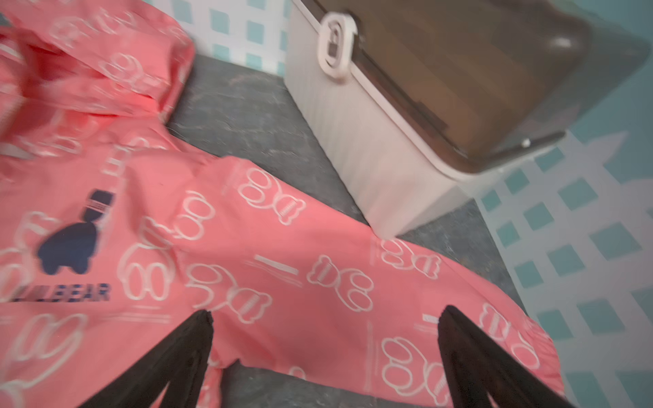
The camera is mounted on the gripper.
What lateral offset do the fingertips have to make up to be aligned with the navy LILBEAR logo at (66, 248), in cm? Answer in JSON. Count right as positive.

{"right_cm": -19.7}

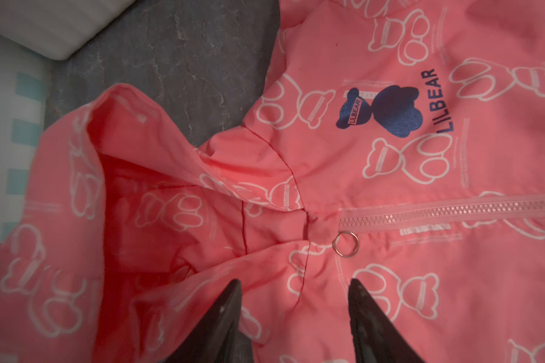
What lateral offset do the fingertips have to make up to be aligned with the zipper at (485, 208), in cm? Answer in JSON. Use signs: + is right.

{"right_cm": 14.3}

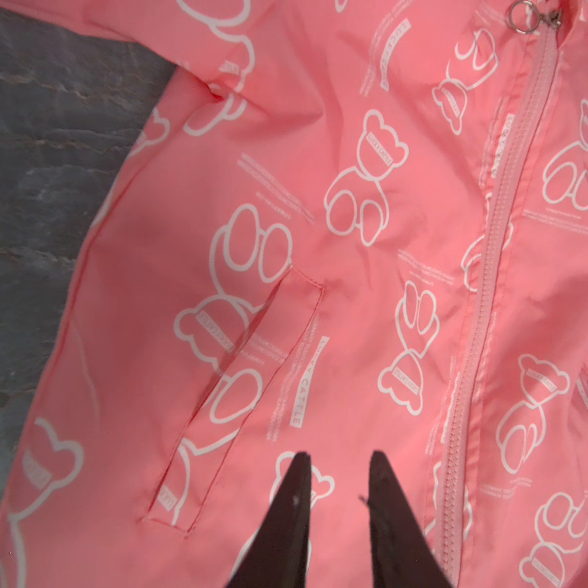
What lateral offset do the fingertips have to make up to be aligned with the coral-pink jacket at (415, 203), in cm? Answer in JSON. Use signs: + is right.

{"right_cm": 4.7}

